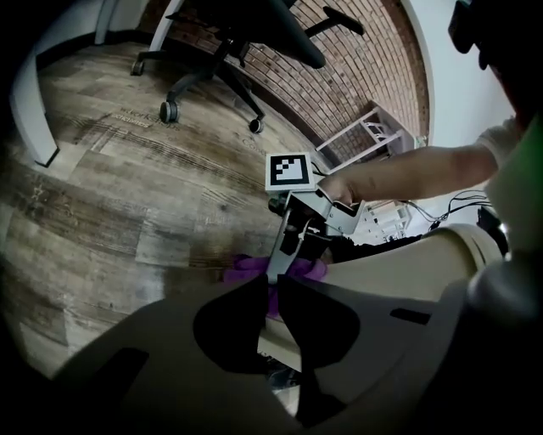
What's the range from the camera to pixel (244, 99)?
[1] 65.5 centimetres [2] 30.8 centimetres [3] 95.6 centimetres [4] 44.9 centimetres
4
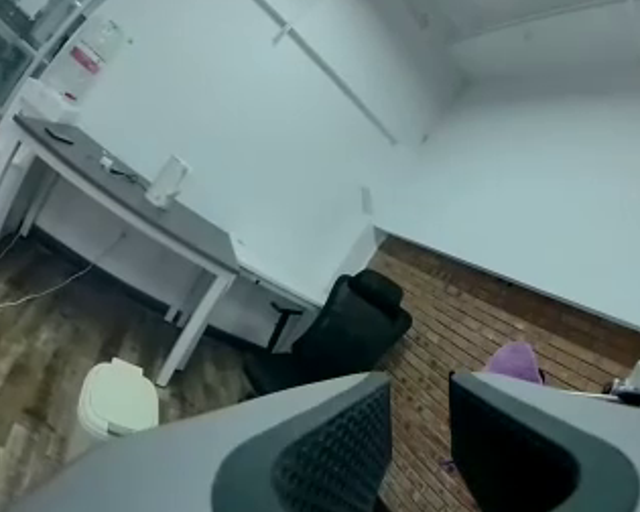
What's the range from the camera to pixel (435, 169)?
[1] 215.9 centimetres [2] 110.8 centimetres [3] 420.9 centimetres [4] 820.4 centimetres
1
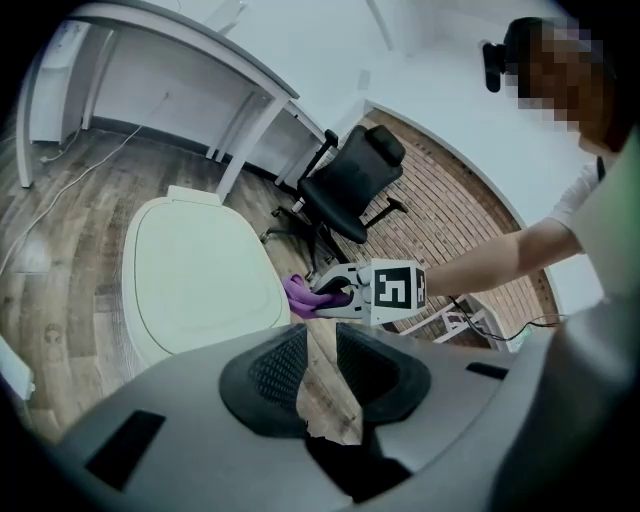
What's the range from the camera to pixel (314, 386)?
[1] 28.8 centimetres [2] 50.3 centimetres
2
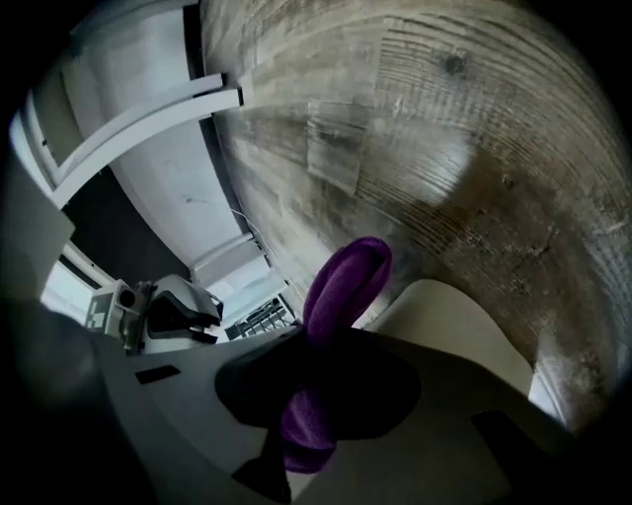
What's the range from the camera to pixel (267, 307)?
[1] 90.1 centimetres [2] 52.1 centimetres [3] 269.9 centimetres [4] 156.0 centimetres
3
